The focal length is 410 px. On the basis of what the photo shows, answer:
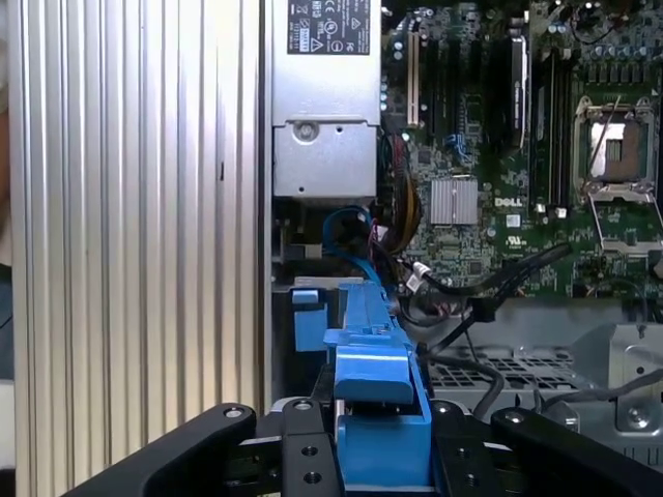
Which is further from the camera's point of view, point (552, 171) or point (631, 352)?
point (552, 171)

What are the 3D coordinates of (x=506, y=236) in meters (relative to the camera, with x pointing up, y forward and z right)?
(0.016, 0.393, 0.168)

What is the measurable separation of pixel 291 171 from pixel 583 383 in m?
0.292

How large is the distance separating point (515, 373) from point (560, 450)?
0.959ft

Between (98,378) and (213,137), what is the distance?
0.277 meters

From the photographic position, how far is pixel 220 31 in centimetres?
41.3

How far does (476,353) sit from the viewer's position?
1.336 ft

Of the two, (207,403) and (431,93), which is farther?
(207,403)

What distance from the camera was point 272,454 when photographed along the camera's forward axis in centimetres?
10.4

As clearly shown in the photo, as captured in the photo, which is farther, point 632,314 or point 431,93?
point 632,314

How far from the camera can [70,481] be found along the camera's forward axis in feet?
1.406

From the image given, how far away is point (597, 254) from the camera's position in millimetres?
393

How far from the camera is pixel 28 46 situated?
16.26 inches

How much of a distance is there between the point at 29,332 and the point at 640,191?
62.8cm

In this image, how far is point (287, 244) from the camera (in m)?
0.278

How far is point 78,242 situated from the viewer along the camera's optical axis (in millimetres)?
418

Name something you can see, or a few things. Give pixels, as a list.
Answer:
- blue cable [346, 222]

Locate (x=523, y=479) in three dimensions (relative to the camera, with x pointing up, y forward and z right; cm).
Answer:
(-5.8, 10.4, 4.9)
